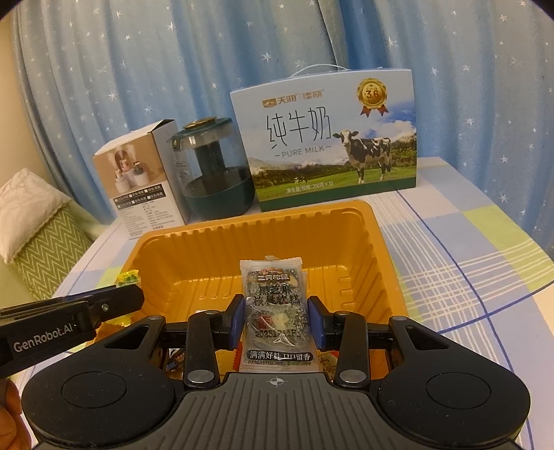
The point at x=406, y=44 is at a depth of 37.9 centimetres.
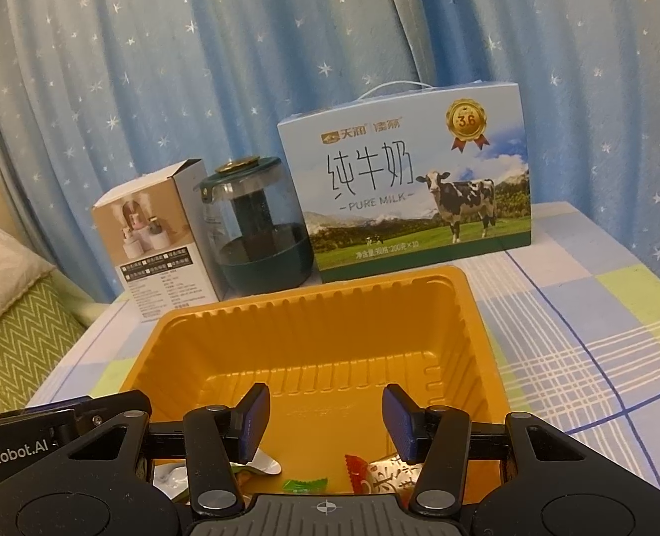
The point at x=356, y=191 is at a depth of 41.3 centimetres.
